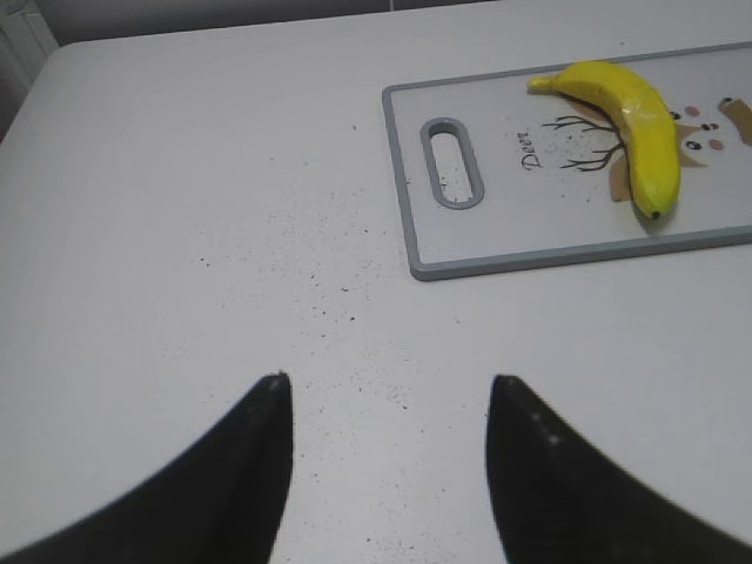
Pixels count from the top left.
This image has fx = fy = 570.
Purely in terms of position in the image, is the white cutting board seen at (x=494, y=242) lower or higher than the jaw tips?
higher

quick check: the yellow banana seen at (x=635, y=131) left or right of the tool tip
right

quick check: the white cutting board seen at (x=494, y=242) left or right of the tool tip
right

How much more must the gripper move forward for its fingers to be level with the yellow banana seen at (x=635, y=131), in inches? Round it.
14

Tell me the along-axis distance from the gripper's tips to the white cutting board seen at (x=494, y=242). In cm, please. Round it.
30

